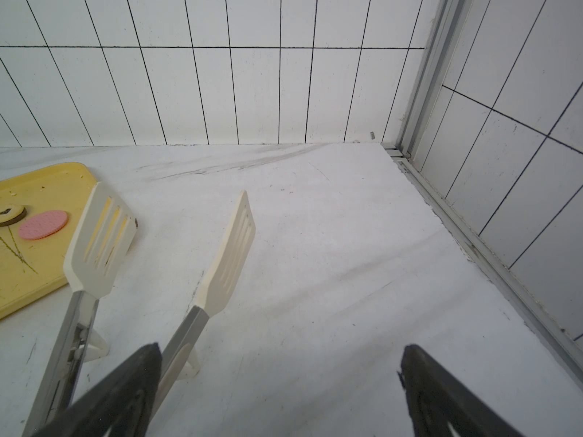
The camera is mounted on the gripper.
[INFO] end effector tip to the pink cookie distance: 320 millimeters
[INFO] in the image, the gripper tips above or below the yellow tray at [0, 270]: below
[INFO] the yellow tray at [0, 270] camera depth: 228 millimeters
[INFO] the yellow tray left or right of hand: left
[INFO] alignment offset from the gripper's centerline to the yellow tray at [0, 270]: left: 264 millimeters, down: 55 millimeters
